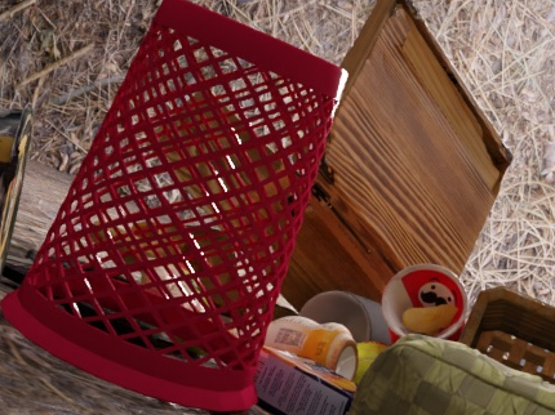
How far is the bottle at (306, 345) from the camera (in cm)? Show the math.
Opposite edges: (267, 327), (359, 362)
True size ≈ 7.9 cm
Size in the image = sqrt((359 - 267)^2 + (362 - 327)^2) = 98 px
Focal length ≈ 1180 px
Distance from the camera = focal length * true size / size in the image = 1180 * 7.9 / 98 = 95.1 cm
